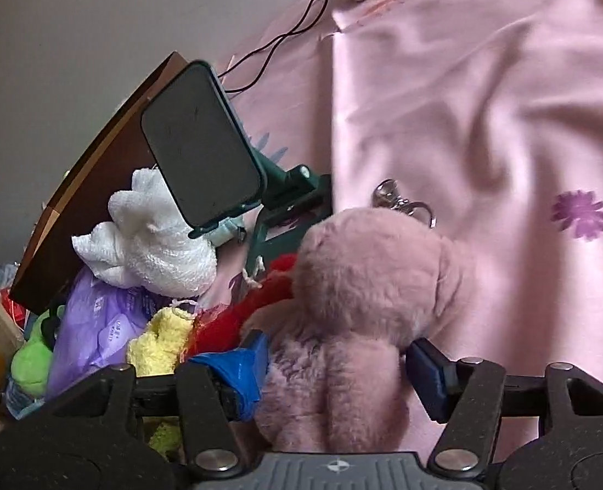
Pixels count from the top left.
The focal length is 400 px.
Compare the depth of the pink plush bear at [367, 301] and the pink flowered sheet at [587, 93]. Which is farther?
pink flowered sheet
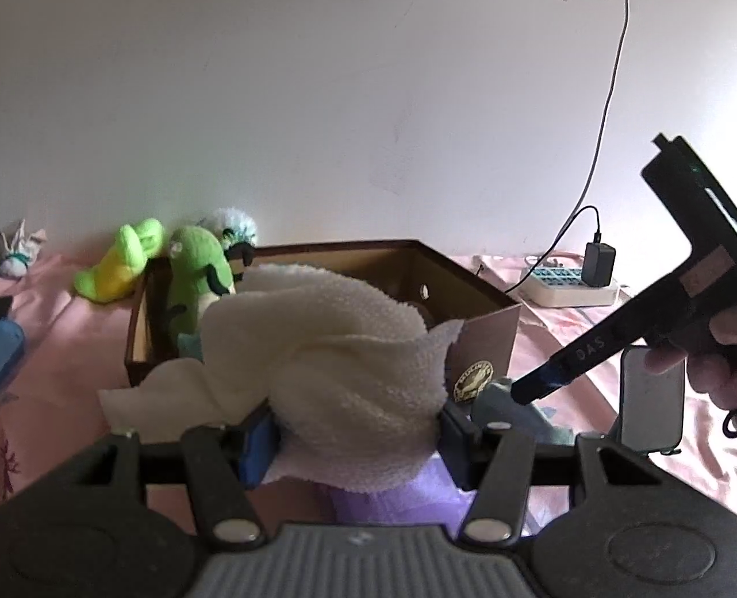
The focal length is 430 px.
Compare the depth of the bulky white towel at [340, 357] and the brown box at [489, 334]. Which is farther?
brown box
